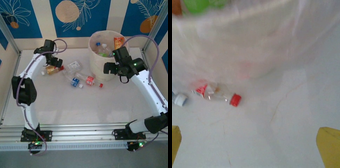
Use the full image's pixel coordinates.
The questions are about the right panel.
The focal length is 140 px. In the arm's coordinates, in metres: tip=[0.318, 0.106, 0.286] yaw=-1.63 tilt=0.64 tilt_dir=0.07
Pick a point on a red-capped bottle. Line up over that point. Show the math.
Red-capped bottle: pixel (217, 93)
Where the gripper would land: (257, 113)
Error right in the image: about -0.109 m
Error up in the image: about 0.053 m
Image right, in the arm's axes = (cos(yaw), sin(yaw)) = (cos(-1.63), sin(-1.63)) = (-0.059, -0.998)
Image up, in the arm's axes = (-sin(yaw), cos(yaw)) = (0.998, -0.059)
Move = error right * image right + error up * image up = -0.109 * (-0.059, -0.998) + 0.053 * (0.998, -0.059) = (0.059, 0.106) m
New position = tip + move = (0.318, 0.106) + (0.059, 0.106) = (0.377, 0.212) m
Length of the move = sqrt(0.059^2 + 0.106^2) = 0.121 m
Lined up before moving (within 0.02 m)? 0.121 >= 0.02, so no
